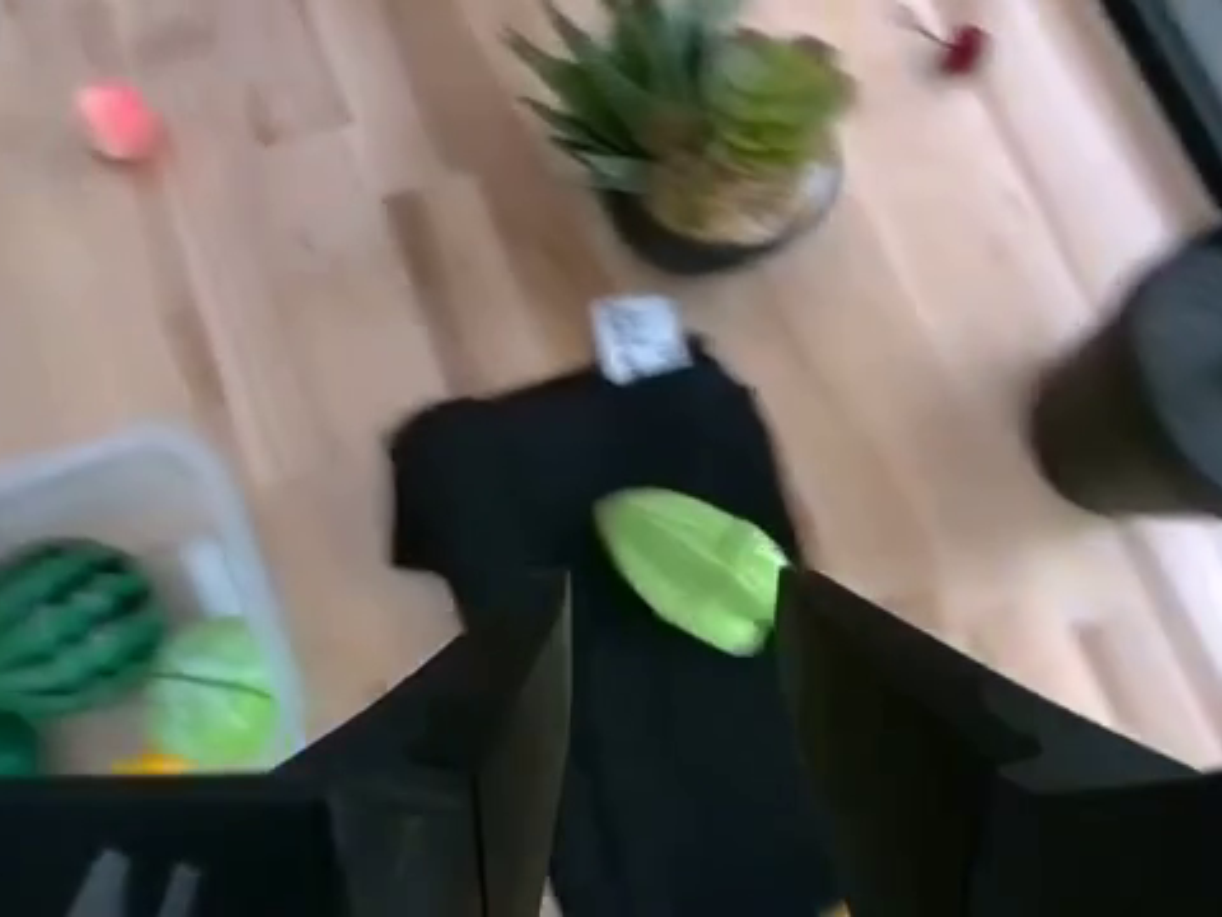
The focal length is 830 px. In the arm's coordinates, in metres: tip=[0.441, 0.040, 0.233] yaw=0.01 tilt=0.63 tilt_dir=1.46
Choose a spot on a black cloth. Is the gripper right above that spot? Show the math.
Black cloth: pixel (617, 485)
Spot straight below the gripper: (582, 657)
Offset right in the image: about 0.012 m
Offset up in the image: about 0.068 m
Image right, in the arm's axes = (cos(yaw), sin(yaw)) = (cos(0.01), sin(0.01)) = (1.000, 0.010)
Image up, in the arm's axes = (-sin(yaw), cos(yaw)) = (-0.010, 1.000)
Move = offset right * image right + offset up * image up = 0.012 * (1.000, 0.010) + 0.068 * (-0.010, 1.000) = (0.011, 0.068) m
New position = tip + move = (0.441, 0.040) + (0.011, 0.068) = (0.452, 0.108) m
Distance to move = sqrt(0.011^2 + 0.068^2) = 0.069 m
Lined up (within 0.02 m)? 0.069 >= 0.02, so no
